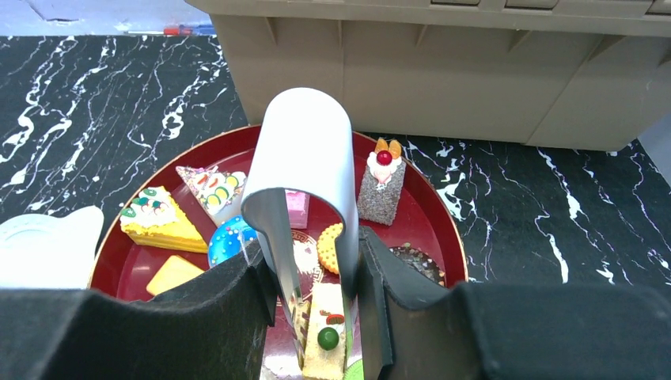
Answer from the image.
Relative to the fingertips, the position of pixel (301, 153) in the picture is higher.
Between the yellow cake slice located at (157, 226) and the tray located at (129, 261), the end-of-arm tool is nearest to the yellow cake slice.
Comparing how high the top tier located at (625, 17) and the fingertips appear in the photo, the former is higher.
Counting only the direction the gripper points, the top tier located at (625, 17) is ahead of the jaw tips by 14.8 cm.
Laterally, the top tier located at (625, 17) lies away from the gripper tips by 20.1 cm right.
